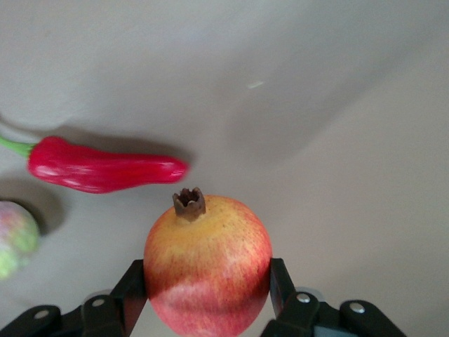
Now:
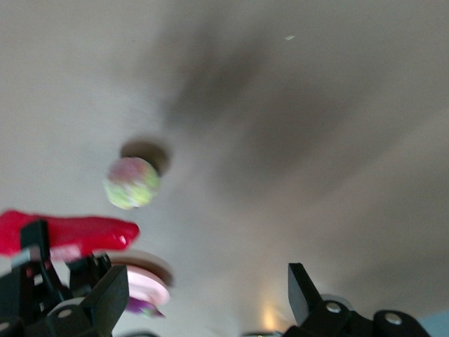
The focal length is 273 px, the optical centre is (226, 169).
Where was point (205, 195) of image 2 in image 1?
[107, 270]
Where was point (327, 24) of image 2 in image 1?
[296, 83]
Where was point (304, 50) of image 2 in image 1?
[268, 105]
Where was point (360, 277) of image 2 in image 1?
out of view
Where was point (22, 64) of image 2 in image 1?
out of view
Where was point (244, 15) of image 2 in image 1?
[207, 46]
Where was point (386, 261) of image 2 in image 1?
out of view
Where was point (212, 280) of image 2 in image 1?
out of view
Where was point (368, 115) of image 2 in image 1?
[322, 193]
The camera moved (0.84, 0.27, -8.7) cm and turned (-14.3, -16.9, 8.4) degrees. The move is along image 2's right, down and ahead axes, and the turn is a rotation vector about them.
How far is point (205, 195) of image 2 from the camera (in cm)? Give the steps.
Match in image 1: (107, 270)
Lens distortion: small
Corrected for the turn = (107, 270) rotated by (14.3, 16.9, -8.4) degrees = (207, 202)
Parallax in y = 202 - 195 = 7 px, too small to triangulate
Depth by eye ≈ 46.4 cm
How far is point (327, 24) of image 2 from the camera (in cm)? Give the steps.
Match in image 1: (296, 83)
Lens distortion: small
Corrected for the turn = (296, 83) rotated by (14.3, 16.9, -8.4) degrees = (386, -39)
Parallax in y = -39 - 24 = -63 px
Pixels from centre = -39 - 169 = -208 px
Depth = (focal length × move down - pixels from centre × move ahead) / parallax = (273 × 0.27 - (-208) × (-8.7)) / (-63) = (73.71 - 1809.6) / (-63) = -1735.89 / (-63) = 27.6 cm
